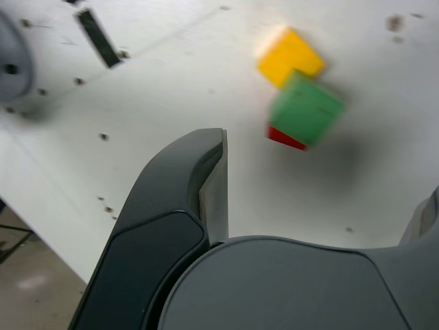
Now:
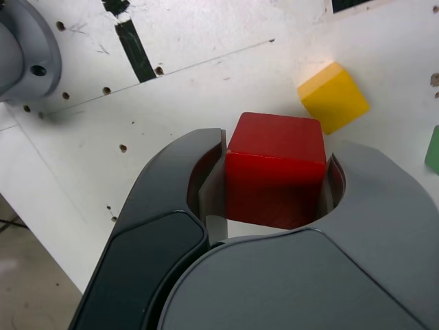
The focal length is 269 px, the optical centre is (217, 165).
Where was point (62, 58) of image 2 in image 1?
[33, 55]
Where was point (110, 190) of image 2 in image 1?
[99, 181]
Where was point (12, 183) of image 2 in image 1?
[9, 186]
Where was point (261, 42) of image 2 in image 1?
[214, 10]
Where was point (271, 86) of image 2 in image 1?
[233, 54]
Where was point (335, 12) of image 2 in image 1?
out of view
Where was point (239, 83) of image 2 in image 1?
[201, 55]
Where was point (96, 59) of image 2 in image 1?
[64, 51]
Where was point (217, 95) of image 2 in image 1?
[182, 70]
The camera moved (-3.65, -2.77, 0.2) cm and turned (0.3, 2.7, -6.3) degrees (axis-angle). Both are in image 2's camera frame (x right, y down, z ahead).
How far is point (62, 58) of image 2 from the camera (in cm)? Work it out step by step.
In image 1: (33, 55)
Lens distortion: small
With the camera's turn undone = (33, 55) rotated by (-0.3, -2.7, 6.3) degrees = (28, 32)
Disparity in x = 28 − 62 = -34 px
Pixels from centre = 28 − 217 = -189 px
Depth = (focal length × move right − pixels from centre × move ahead) ÷ disparity = (269 × (-3.65) − (-189) × 0.2) ÷ (-34) = (-981.85 − (-37.8)) ÷ (-34) = -944.05 ÷ (-34) = 27.8 cm
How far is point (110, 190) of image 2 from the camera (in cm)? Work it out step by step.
In image 1: (99, 181)
Lens distortion: small
With the camera's turn undone = (99, 181) rotated by (-0.3, -2.7, 6.3) degrees = (82, 169)
Disparity in x = 82 − 110 = -28 px
Pixels from centre = 82 − 217 = -135 px
Depth = (focal length × move right − pixels from centre × move ahead) ÷ disparity = (269 × (-3.65) − (-135) × 0.2) ÷ (-28) = (-981.85 − (-27)) ÷ (-28) = -954.85 ÷ (-28) = 34.1 cm
